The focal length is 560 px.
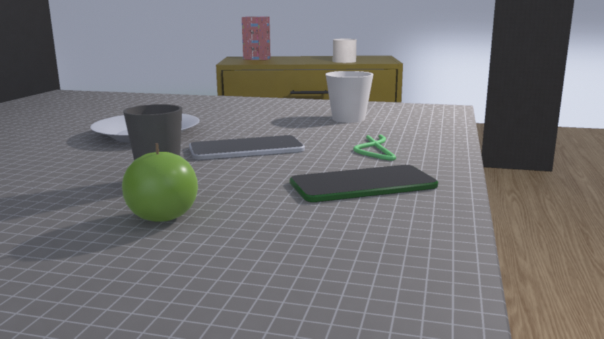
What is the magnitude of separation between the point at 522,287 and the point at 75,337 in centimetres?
210.8

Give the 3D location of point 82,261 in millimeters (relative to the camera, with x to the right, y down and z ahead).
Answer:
(-182, 77, 468)

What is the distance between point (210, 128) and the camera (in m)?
0.941

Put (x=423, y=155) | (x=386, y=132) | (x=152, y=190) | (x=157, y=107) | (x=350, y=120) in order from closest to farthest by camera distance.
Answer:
1. (x=152, y=190)
2. (x=157, y=107)
3. (x=423, y=155)
4. (x=386, y=132)
5. (x=350, y=120)

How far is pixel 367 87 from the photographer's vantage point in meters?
0.961

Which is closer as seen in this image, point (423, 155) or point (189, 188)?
point (189, 188)

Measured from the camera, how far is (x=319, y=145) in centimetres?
82.5

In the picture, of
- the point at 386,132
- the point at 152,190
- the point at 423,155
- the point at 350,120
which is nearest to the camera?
the point at 152,190

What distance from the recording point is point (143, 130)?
24.35 inches

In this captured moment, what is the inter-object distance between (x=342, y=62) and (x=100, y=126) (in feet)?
4.166

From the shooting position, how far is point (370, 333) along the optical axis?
0.365m

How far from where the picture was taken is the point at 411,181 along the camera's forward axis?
2.083 ft

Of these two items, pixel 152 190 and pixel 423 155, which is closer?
pixel 152 190

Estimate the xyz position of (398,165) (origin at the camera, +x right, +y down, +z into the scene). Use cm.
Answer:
(12.0, -0.5, 69.6)

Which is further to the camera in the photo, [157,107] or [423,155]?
[423,155]

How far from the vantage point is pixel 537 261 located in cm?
239.1

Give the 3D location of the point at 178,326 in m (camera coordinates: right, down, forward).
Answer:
(-0.082, 0.105, 0.374)

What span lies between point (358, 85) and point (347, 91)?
0.85 inches

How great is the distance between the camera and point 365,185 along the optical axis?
625 millimetres

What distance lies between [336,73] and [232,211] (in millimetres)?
503

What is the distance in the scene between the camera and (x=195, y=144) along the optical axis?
80.2 cm

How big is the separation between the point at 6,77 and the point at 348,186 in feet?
2.992

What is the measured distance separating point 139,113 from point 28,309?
314mm
